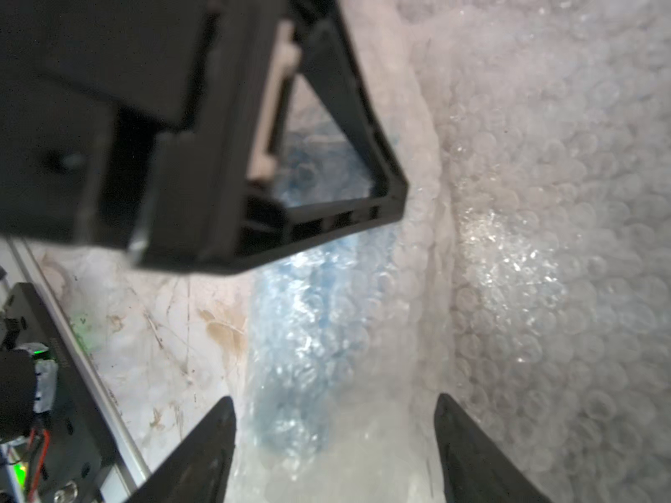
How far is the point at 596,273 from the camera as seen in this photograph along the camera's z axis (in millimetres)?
111

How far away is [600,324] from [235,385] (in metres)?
0.179

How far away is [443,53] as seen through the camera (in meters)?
0.149

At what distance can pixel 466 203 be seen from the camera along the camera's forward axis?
5.24 inches

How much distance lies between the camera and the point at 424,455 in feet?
0.401

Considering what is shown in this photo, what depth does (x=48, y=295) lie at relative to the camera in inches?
10.26

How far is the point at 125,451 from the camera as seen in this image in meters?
0.194

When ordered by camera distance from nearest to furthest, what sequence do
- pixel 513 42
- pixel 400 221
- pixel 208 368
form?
1. pixel 400 221
2. pixel 513 42
3. pixel 208 368

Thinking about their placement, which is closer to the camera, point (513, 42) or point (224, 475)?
point (224, 475)

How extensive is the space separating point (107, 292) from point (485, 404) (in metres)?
0.272

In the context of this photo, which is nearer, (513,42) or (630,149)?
(630,149)

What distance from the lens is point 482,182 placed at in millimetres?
132

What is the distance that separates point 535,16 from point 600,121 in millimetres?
58

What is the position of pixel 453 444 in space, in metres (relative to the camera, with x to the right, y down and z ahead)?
(0.034, 0.052, 0.081)

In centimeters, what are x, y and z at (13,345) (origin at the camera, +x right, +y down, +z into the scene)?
(-28.2, 7.7, 24.7)

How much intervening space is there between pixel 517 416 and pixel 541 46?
15.4 centimetres

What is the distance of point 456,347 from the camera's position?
12.6cm

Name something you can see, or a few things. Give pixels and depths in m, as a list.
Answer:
- wrap (549, 260): 0.117 m
